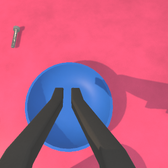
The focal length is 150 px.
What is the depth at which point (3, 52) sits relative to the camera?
0.763 feet

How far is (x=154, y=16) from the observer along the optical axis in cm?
26.3

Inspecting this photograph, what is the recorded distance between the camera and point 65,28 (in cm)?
25.0

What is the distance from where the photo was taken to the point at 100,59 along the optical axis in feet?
0.768

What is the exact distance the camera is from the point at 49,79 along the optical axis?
0.207 metres

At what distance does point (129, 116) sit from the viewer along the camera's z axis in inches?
8.25
